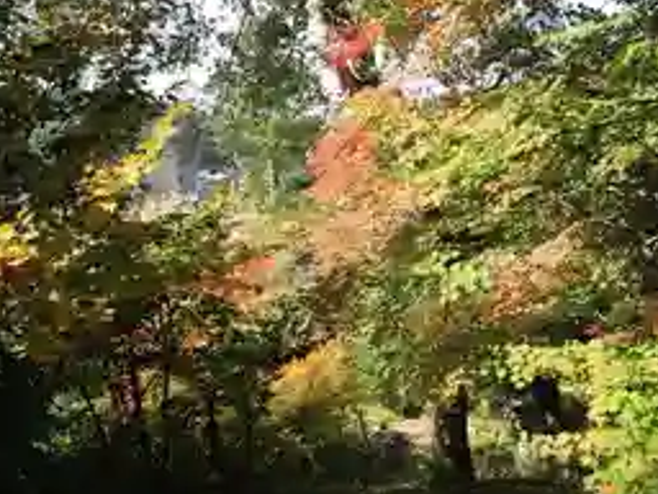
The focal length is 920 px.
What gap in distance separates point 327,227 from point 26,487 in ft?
13.5

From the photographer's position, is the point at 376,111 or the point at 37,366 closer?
the point at 37,366

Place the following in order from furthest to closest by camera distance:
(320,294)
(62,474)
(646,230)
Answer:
(320,294), (646,230), (62,474)

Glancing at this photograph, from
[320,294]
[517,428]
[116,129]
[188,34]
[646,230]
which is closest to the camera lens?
[116,129]

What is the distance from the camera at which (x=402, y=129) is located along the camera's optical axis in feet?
21.8

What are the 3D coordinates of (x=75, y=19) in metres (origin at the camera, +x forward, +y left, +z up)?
(5.90, 1.50, 1.35)

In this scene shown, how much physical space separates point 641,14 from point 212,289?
348cm

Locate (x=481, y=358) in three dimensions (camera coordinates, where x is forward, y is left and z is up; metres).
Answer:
(5.93, -1.01, -0.74)

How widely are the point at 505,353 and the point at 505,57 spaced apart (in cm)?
210

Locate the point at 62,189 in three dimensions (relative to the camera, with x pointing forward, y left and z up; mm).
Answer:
(4393, 1198, 250)

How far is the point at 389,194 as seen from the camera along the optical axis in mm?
6694

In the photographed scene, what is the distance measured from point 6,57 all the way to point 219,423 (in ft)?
13.3

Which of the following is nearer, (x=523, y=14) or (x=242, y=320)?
(x=523, y=14)

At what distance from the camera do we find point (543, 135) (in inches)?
221

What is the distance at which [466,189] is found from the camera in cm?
607

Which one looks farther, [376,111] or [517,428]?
[517,428]

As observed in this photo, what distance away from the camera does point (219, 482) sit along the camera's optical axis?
7.25 metres

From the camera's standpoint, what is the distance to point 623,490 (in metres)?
4.57

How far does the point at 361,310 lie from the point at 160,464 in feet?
6.24

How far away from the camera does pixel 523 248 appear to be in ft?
19.3

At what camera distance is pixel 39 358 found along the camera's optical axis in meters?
4.36

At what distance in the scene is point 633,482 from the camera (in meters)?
4.48

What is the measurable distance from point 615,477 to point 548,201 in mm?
1981
